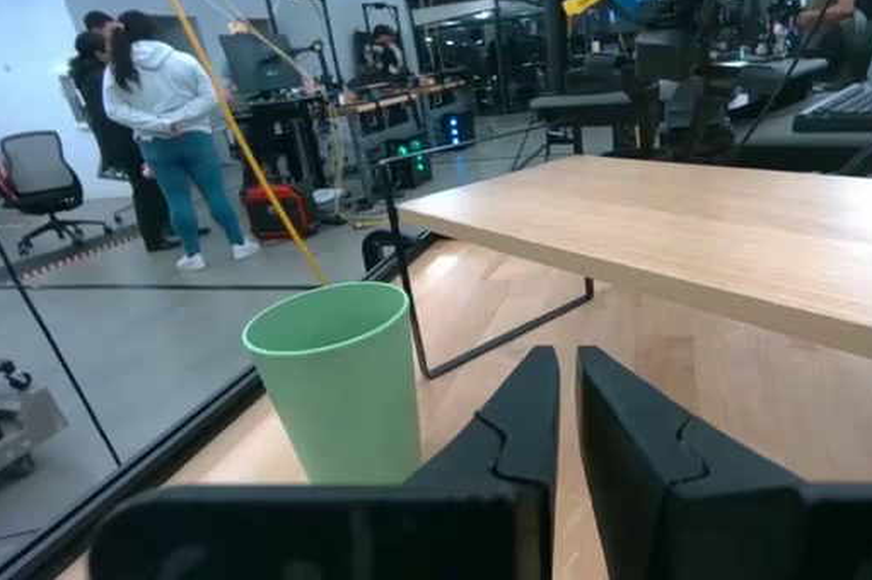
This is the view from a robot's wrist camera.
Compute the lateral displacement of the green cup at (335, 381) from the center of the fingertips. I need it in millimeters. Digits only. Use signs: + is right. -98
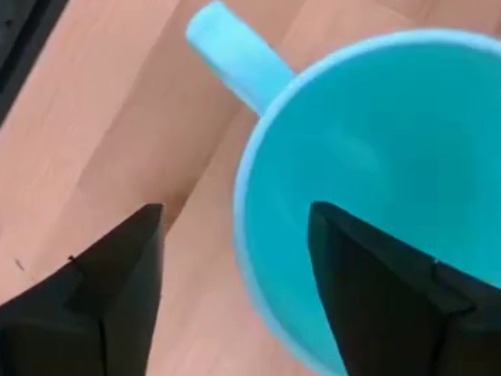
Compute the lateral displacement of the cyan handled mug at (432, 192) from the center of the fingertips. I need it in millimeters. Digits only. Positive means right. 70
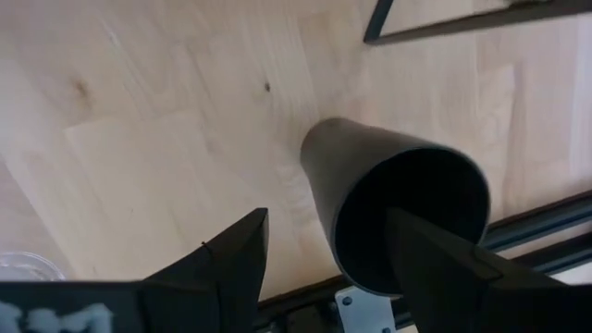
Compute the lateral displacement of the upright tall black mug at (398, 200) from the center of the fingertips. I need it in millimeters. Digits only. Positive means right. 51
